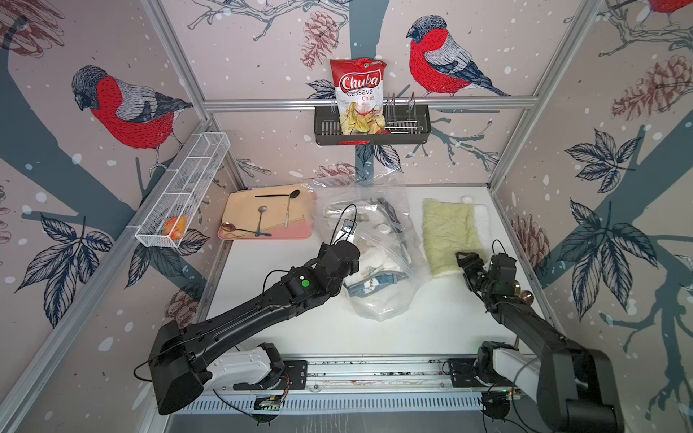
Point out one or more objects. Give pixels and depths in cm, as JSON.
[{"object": "white wire basket", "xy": [184, 184], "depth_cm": 81.5}, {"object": "black spoon", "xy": [295, 193], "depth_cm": 119.4}, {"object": "pink tray", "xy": [289, 213], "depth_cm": 113.0}, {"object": "small silver spoon", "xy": [262, 209], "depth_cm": 115.4}, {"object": "silver white-handled spoon", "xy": [293, 195], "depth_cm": 119.4}, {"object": "red Chuba chips bag", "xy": [359, 82], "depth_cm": 83.1}]
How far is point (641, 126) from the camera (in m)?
0.62
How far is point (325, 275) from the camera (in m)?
0.55
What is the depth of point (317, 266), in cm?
56.1
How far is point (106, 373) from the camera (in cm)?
59.2
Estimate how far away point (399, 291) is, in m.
0.90
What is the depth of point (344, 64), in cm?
82.9
